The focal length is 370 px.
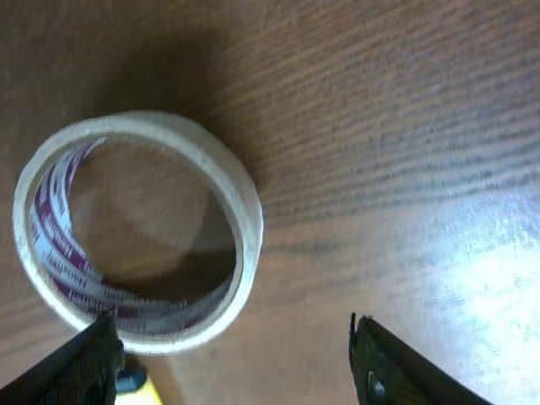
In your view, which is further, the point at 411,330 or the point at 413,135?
the point at 411,330

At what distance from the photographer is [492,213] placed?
0.460 feet

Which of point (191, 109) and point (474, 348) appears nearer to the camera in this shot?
point (191, 109)

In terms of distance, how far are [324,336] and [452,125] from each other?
99 millimetres

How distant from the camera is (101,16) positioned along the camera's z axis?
126 millimetres

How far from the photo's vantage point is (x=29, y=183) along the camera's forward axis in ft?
0.400

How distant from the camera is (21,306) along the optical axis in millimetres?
171

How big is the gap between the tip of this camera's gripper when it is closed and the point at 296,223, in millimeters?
61

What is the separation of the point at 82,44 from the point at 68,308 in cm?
10.2

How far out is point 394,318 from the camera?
15.7 cm

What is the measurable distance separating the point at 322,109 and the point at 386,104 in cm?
2.2

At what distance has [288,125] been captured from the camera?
13.4 cm

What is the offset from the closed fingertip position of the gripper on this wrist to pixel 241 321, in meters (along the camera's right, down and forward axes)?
(-0.004, 0.019, 0.069)

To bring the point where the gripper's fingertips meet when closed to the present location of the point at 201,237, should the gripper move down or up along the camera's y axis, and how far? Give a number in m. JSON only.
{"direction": "up", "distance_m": 0.020}

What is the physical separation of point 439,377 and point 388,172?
0.084m

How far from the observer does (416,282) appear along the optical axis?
15.1 cm

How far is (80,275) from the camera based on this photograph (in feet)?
0.495

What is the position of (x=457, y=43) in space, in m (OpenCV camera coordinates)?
(0.060, -0.052, 0.123)

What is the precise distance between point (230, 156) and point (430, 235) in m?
0.082

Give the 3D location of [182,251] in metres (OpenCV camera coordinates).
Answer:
(-0.037, 0.021, 0.154)

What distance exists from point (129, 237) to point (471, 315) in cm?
14.5

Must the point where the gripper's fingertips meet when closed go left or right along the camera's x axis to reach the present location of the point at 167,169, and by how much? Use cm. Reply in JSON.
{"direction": "left", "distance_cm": 3.2}

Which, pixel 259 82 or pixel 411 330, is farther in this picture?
pixel 411 330

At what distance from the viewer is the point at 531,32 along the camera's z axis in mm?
121

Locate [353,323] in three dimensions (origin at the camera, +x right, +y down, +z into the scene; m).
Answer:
(0.035, 0.051, 0.157)
